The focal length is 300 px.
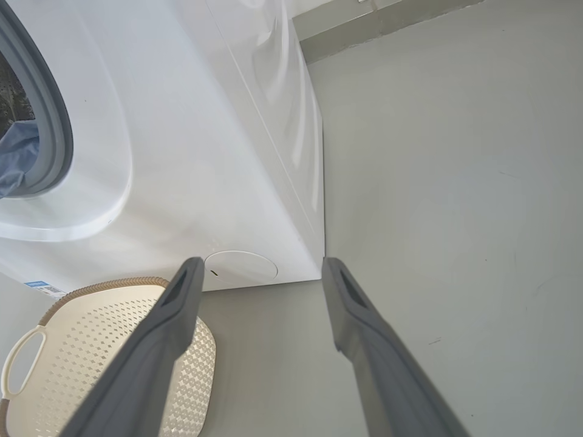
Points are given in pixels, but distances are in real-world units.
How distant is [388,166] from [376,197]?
7.0 cm

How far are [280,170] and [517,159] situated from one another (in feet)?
1.245

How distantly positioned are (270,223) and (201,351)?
0.200 m

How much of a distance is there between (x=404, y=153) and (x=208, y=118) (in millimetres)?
417

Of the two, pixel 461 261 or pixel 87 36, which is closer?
pixel 87 36

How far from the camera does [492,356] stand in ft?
1.126

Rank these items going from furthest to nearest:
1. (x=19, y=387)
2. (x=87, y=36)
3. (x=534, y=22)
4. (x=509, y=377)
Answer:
(x=534, y=22) > (x=19, y=387) > (x=509, y=377) > (x=87, y=36)

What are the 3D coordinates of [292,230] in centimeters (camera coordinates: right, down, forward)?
(0.1, 1.4, 35.1)

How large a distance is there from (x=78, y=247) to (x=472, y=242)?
553 millimetres

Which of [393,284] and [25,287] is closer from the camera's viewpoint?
[393,284]

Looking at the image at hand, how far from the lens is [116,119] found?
0.793 ft

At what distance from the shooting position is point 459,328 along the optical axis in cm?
36.9

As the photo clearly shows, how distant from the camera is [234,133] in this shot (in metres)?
0.245

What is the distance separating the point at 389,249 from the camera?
0.456 metres

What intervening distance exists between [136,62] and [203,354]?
34.8 centimetres

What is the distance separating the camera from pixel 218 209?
0.324 metres

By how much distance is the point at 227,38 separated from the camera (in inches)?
9.31

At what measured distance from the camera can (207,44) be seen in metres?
0.208

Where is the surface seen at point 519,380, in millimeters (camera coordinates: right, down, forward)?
(234, 167, 324)

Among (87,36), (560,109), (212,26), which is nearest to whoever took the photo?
(87,36)

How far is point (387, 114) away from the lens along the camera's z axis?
62.7 cm

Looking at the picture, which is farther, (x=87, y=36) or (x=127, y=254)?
(x=127, y=254)

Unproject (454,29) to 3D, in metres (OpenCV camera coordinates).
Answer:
(0.375, -0.436, 0.712)
